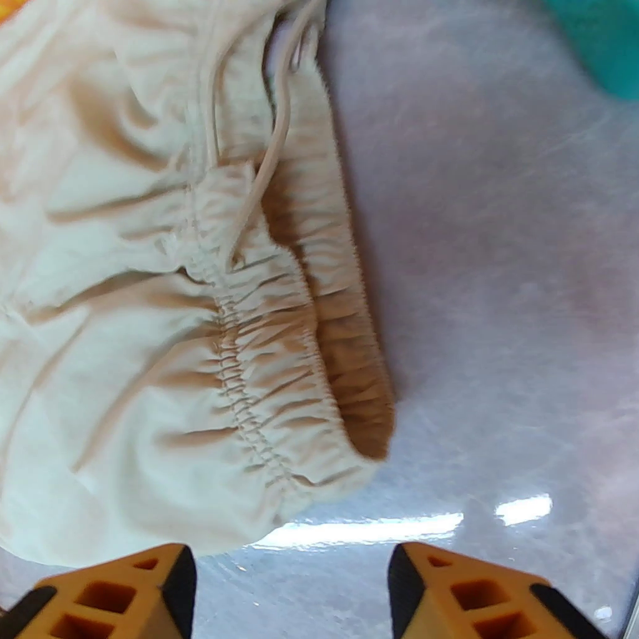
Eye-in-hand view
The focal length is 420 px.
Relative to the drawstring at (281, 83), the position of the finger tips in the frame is lower.
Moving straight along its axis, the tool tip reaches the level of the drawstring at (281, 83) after 15 cm.
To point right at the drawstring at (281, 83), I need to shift 0 cm to the left and 12 cm up.
